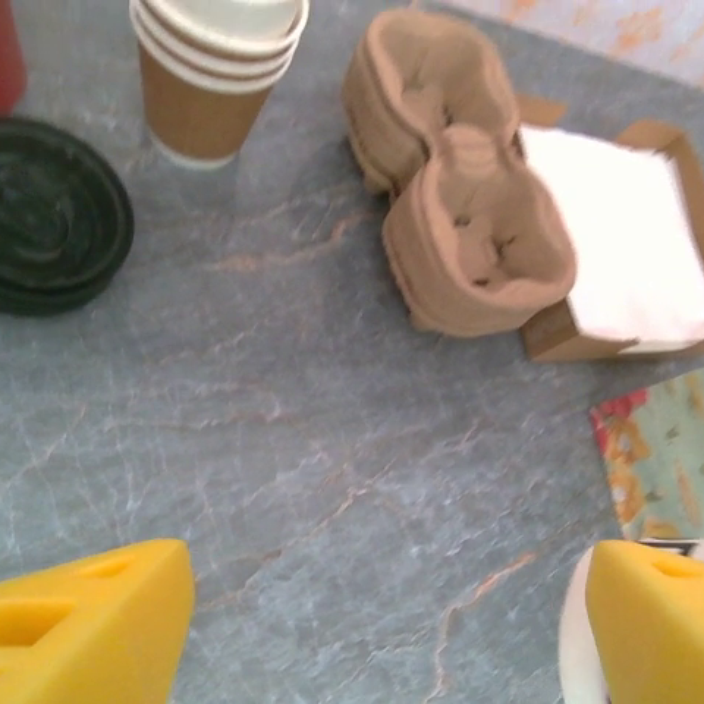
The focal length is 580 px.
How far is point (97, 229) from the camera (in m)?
0.31
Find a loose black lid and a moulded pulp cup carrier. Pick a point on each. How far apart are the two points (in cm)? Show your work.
Loose black lid: at (22, 213), depth ≈ 28.4 cm
Moulded pulp cup carrier: at (470, 219), depth ≈ 39.2 cm
Gap across the image ≈ 24.0 cm
Depth gap = 39.2 − 28.4 = 10.8 cm
Total distance = √(gap across the image² + depth gap²) = √(24.0² + 10.8²) = 26.3 cm
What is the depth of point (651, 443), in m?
0.40
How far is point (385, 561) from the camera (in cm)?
34.7
